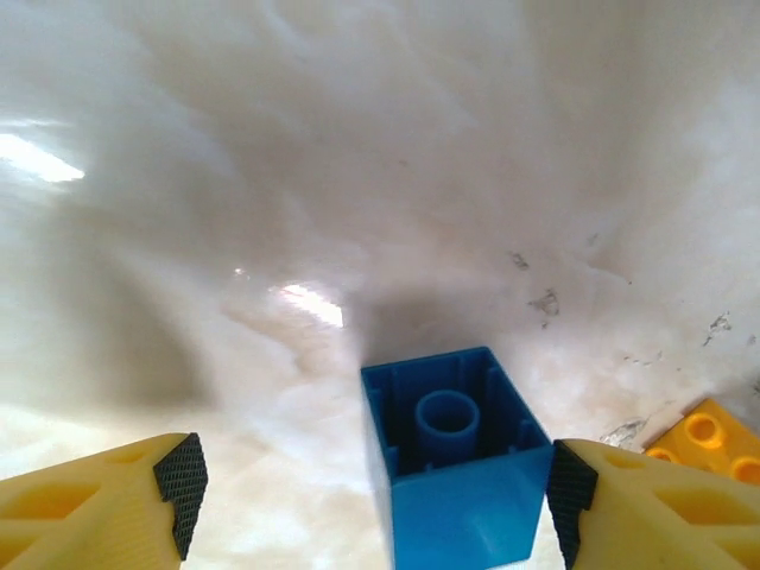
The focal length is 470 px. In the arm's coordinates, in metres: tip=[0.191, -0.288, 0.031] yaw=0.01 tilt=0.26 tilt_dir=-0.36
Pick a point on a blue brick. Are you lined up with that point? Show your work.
Blue brick: pixel (460, 468)
Spot straight below the gripper: (376, 459)
Error right in the image ~ 0.013 m
Error up in the image ~ 0.006 m
Image right, in the arm's axes = (cos(yaw), sin(yaw)) = (cos(0.01), sin(0.01)) = (1.000, 0.010)
Image up, in the arm's axes = (-sin(yaw), cos(yaw)) = (-0.010, 1.000)
Move = error right * image right + error up * image up = 0.013 * (1.000, 0.010) + 0.006 * (-0.010, 1.000) = (0.013, 0.006) m
Target = tip + move = (0.191, -0.288) + (0.013, 0.006) = (0.204, -0.282) m
Length of the move = sqrt(0.013**2 + 0.006**2) = 0.014 m
Lined up (within 0.02 m)? 0.014 < 0.02, so yes
